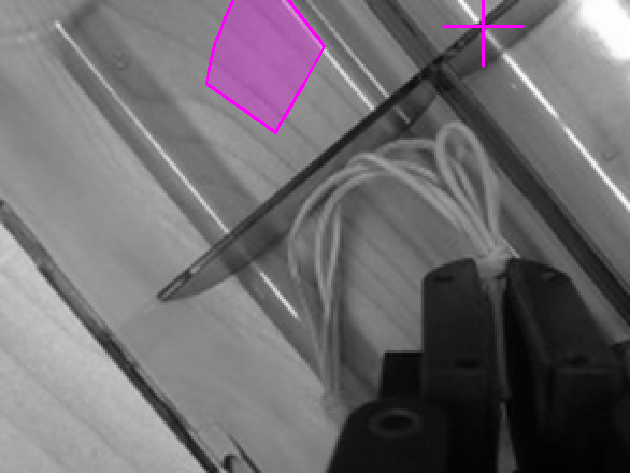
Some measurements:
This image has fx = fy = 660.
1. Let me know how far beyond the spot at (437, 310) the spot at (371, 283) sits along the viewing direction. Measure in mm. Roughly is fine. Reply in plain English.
Close to 45 mm.
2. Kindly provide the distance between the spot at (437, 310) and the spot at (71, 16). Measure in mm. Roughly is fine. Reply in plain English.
That's roughly 101 mm.
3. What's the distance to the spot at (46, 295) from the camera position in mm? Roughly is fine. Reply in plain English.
146 mm, roughly.
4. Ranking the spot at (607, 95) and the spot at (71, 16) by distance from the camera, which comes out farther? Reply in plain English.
The spot at (71, 16) is the farther one.
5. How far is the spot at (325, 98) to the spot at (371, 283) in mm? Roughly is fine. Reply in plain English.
About 38 mm.
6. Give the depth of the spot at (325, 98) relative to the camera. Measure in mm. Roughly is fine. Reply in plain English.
Its depth is about 133 mm.
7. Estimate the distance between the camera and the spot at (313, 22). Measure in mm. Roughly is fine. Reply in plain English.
Approximately 133 mm.
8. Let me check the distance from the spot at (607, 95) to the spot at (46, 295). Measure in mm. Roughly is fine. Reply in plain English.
approx 119 mm
